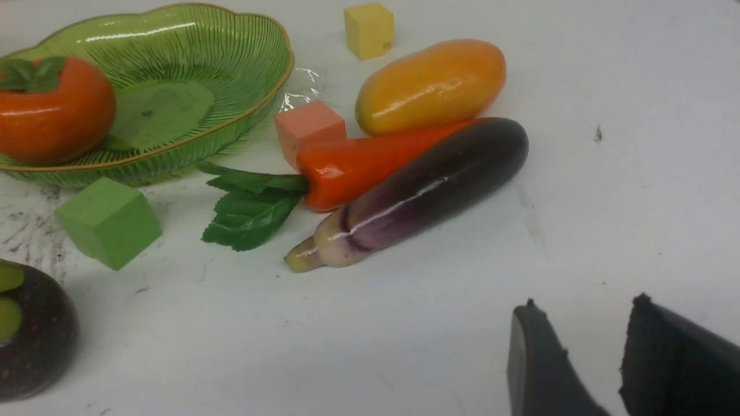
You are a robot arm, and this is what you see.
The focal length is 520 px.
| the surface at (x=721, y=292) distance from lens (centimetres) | 26.6 |
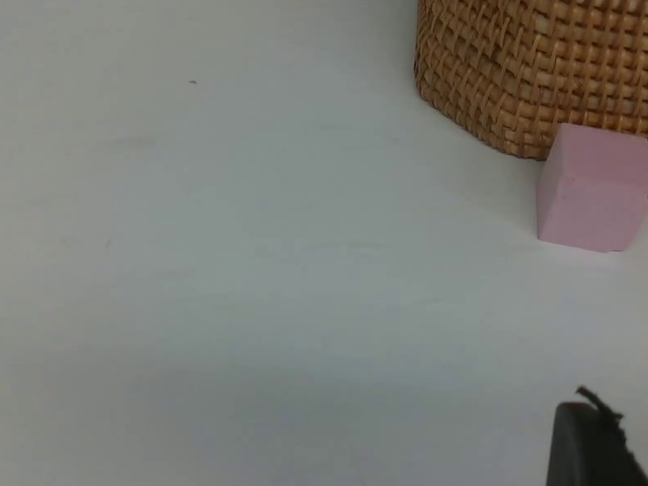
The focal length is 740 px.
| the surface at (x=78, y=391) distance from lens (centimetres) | 24.1 |
